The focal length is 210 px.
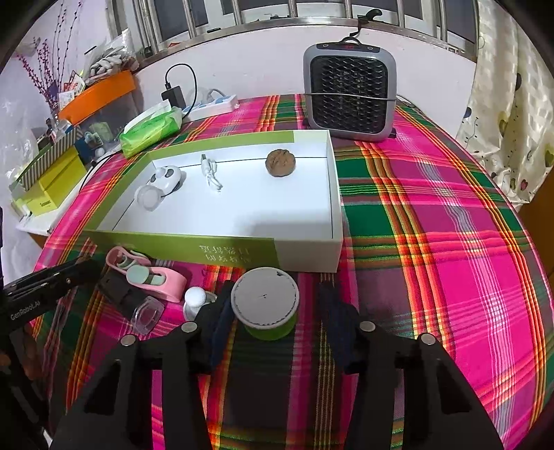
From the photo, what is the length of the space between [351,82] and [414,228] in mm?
178

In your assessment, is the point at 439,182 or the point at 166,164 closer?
the point at 439,182

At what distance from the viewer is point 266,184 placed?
20.5cm

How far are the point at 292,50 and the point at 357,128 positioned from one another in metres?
0.362

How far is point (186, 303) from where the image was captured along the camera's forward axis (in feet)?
0.395

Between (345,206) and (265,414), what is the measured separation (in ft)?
0.542

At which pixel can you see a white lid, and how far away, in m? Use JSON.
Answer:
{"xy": [265, 302], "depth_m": 0.099}

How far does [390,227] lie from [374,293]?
0.198 ft

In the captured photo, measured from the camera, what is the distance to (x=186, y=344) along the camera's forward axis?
0.066m

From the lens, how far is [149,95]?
1.619 ft

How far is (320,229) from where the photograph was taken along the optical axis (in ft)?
0.527

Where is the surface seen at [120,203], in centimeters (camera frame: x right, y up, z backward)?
(-18.6, 3.5, -20.6)

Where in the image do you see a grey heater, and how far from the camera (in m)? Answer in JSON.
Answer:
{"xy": [349, 93], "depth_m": 0.202}

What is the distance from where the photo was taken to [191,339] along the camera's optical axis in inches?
2.77

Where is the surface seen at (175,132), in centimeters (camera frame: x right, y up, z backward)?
(-19.7, 19.8, -35.4)

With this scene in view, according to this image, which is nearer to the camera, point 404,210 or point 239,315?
point 239,315

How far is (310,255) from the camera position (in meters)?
0.124

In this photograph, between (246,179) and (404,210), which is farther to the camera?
(246,179)

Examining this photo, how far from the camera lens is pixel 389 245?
0.145 m
